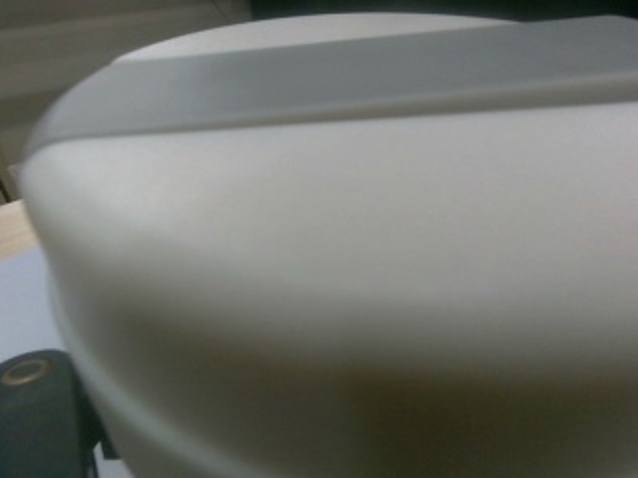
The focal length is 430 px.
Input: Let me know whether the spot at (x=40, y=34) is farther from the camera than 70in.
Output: no
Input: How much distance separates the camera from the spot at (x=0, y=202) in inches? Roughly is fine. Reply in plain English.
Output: The depth at the spot at (x=0, y=202) is 49in.
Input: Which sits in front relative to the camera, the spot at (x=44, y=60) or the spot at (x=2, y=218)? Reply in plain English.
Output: Between the spot at (x=2, y=218) and the spot at (x=44, y=60), the nearer to the camera turns out to be the spot at (x=2, y=218).
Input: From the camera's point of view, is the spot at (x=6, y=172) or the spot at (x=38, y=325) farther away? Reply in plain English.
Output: Between the spot at (x=38, y=325) and the spot at (x=6, y=172), the one lying at greater depth is the spot at (x=6, y=172).
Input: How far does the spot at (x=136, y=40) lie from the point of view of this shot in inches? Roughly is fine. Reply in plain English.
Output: In this image, the depth of the spot at (x=136, y=40) is roughly 51in.
